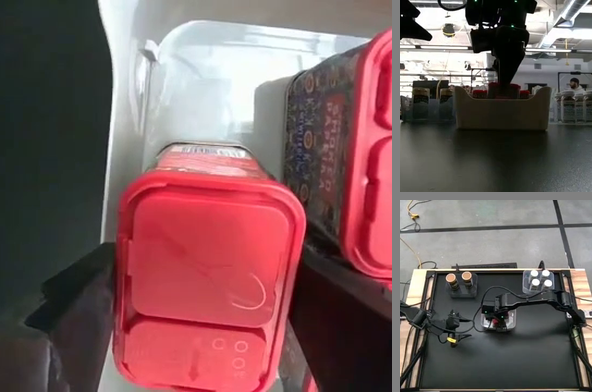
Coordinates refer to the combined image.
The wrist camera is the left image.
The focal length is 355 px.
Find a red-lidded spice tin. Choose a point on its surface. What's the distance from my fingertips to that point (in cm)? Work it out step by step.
Where the fingertips would meet: pixel (200, 258), depth ≈ 10.9 cm
Red-lidded spice tin: pixel (208, 277), depth ≈ 9.3 cm
Ahead = object depth - fingertip depth = 9.3 - 10.9 = -1.6 cm
Right of the fingertips ≈ 0.1 cm
Down from the fingertips ≈ 0.2 cm
Total distance = √(ahead² + right² + down²) = √((-1.6)² + 0.1² + 0.2²) = 1.6 cm
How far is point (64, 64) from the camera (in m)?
0.182
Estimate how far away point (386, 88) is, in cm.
9.3
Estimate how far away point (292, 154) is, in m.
0.154
